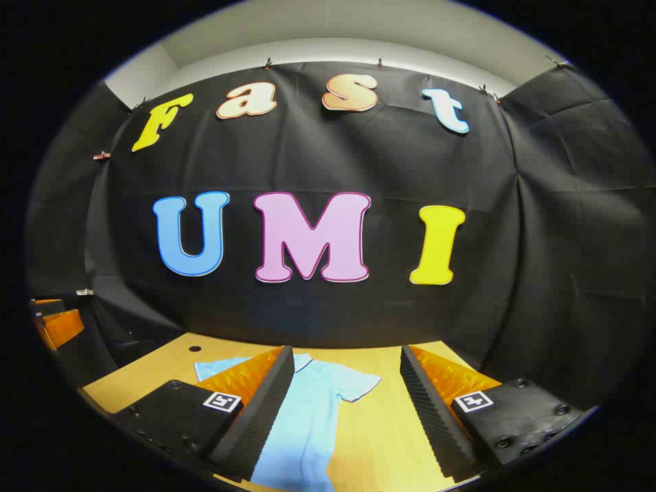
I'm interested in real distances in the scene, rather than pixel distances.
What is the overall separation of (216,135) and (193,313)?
79.0 centimetres

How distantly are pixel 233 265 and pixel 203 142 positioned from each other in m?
0.560

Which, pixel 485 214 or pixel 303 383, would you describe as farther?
pixel 485 214

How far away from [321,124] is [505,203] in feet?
2.617

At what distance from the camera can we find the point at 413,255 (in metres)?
0.683

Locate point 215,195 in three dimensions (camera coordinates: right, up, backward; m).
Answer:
(-0.386, 0.194, -0.661)

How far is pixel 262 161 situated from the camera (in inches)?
26.38

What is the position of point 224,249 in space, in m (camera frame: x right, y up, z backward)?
(-0.350, -0.012, -0.681)

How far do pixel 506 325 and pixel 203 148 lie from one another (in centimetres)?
142.4

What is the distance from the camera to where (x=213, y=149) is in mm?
666

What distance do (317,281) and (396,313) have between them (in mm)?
307

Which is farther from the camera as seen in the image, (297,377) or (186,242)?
(186,242)

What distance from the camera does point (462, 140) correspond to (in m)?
0.671

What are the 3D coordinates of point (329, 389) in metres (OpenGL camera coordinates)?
(-0.007, -0.443, -0.481)

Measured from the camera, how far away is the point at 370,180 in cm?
68.2

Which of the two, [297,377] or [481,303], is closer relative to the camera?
[297,377]

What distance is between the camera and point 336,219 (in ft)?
2.210

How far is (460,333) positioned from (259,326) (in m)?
0.785

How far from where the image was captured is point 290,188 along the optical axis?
674 mm

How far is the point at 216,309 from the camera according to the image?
0.725 m

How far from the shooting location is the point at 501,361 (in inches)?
20.93
